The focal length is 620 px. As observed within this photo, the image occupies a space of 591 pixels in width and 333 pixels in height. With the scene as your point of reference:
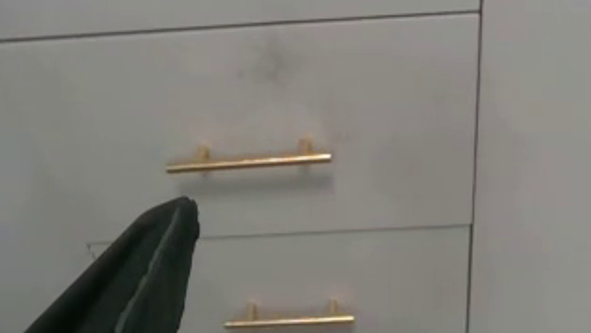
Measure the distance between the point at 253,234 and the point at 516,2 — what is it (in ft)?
1.077

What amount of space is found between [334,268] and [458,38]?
278mm

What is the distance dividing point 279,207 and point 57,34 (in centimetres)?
23.2

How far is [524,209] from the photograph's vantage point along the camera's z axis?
1.850ft

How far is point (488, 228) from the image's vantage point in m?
0.581

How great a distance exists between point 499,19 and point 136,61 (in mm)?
287

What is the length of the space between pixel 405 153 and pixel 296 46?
0.134 metres

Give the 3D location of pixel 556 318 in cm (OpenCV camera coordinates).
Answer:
(29.5, 17.2, 65.1)

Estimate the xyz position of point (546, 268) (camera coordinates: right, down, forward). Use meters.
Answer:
(0.262, 0.105, 0.606)

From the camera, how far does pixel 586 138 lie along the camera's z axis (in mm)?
512

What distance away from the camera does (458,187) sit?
55.6 centimetres

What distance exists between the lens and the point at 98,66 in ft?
1.742

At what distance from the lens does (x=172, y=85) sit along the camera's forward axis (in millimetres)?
533

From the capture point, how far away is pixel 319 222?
0.604 meters

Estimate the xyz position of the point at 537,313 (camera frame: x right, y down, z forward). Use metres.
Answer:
(0.270, 0.164, 0.647)

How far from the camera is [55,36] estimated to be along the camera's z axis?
1.713 ft

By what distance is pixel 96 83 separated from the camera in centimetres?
54.1
